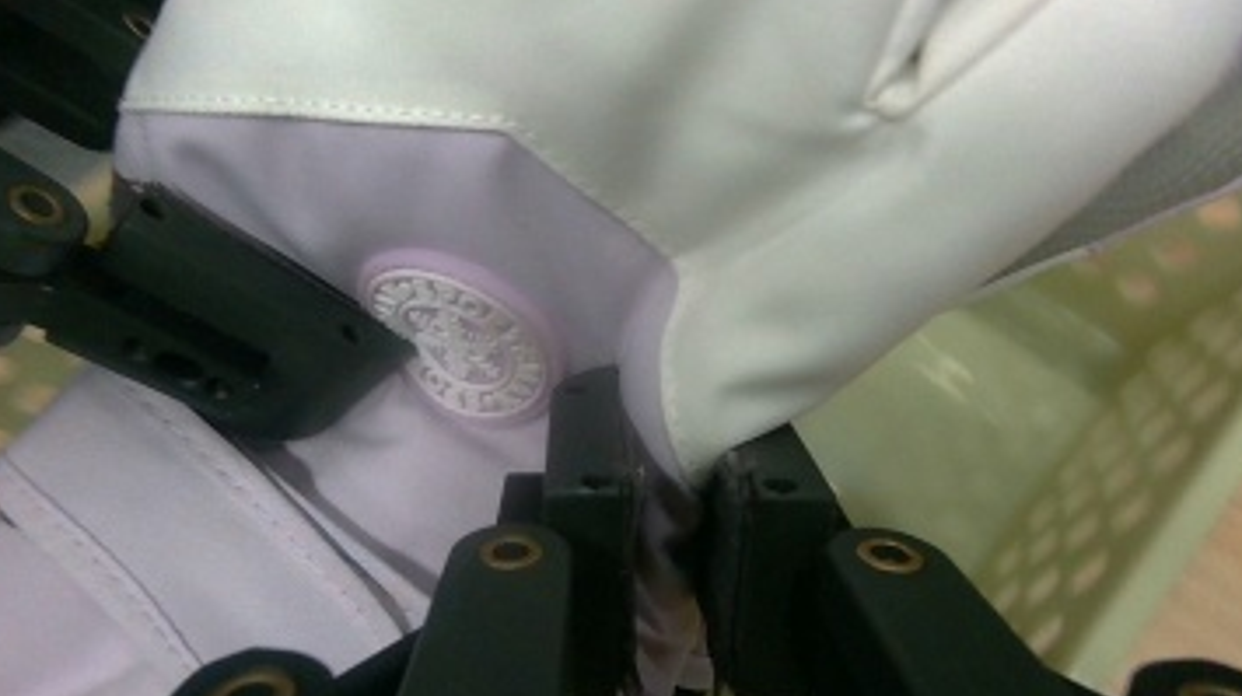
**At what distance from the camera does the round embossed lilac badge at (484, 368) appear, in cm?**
About 9.1 cm from the camera.

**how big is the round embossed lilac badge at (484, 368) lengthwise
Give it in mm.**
About 25 mm.

